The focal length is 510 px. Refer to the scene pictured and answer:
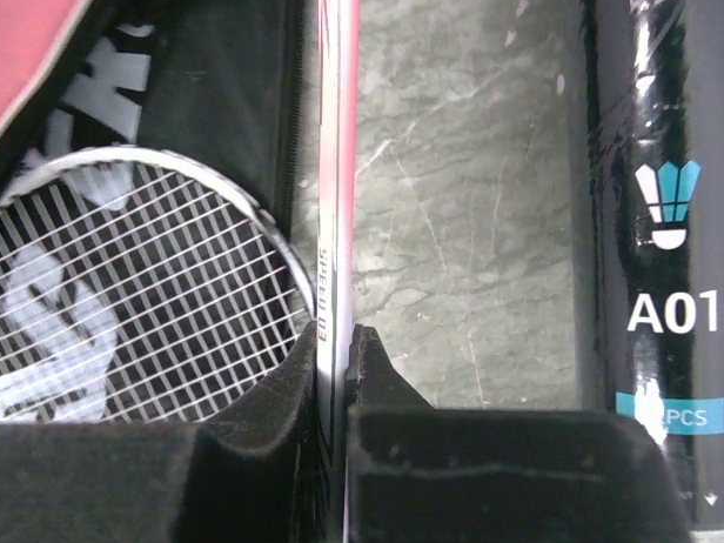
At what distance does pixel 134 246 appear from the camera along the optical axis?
0.26m

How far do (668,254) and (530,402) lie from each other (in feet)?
0.35

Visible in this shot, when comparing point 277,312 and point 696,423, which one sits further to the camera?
point 277,312

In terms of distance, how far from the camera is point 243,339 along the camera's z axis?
256 millimetres

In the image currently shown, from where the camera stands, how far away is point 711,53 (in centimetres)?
17.3

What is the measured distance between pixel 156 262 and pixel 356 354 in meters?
0.18

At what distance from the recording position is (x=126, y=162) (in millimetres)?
256

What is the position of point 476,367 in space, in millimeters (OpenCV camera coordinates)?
(57, 48, 253)

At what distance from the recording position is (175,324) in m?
0.26

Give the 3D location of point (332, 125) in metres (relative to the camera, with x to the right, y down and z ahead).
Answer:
(-0.006, -0.030, 0.104)

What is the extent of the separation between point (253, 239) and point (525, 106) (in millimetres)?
143

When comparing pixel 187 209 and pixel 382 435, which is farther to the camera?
pixel 187 209

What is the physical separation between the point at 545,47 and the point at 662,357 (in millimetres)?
146

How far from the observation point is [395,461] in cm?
3.1

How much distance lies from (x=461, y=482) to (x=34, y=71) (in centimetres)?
25.8

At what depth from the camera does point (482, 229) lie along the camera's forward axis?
9.66 inches

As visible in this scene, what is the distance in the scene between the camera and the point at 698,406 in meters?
0.18

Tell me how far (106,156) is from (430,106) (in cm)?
15.5

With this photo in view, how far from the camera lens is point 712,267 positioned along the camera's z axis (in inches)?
6.90

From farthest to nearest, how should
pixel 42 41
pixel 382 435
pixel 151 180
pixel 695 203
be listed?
1. pixel 151 180
2. pixel 42 41
3. pixel 695 203
4. pixel 382 435

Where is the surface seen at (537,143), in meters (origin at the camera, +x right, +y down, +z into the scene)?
(0.083, -0.060, 0.239)

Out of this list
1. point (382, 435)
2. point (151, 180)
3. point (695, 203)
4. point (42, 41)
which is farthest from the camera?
point (151, 180)

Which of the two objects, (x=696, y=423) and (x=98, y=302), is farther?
(x=98, y=302)
